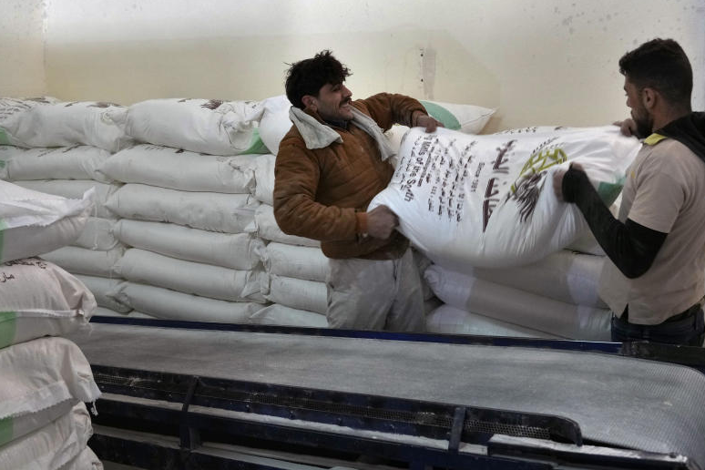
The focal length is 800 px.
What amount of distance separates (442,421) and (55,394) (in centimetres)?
79

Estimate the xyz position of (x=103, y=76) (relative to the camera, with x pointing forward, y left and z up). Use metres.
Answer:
(4.48, 1.40, 0.89)

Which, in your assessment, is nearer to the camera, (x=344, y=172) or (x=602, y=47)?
(x=344, y=172)

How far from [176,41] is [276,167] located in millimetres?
1979

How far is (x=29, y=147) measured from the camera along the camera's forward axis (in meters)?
4.09

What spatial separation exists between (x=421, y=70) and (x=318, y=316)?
1.14m

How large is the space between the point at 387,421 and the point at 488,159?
1.04 meters

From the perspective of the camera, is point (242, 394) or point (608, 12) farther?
point (608, 12)

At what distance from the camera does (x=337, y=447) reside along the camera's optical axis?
1588 millimetres

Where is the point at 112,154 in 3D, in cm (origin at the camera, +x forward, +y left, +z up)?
(380, 114, 38)

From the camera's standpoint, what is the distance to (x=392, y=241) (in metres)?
2.51

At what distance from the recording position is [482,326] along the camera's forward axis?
8.27 feet

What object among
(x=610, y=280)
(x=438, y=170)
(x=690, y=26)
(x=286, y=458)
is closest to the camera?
(x=286, y=458)

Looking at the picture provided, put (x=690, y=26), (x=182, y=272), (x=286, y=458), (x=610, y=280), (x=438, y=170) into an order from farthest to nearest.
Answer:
1. (x=182, y=272)
2. (x=690, y=26)
3. (x=438, y=170)
4. (x=610, y=280)
5. (x=286, y=458)

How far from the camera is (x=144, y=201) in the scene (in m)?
3.61

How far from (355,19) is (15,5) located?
2.15 m

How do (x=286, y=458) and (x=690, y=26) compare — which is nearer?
(x=286, y=458)

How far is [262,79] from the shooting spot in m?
3.91

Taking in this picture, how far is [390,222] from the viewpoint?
7.87 ft

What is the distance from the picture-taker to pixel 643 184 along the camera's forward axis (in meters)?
1.86

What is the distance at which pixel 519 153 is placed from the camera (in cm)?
228

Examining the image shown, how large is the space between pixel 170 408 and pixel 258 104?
1725mm

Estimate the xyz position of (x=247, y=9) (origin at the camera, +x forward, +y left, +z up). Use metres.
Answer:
(3.89, 0.51, 1.10)
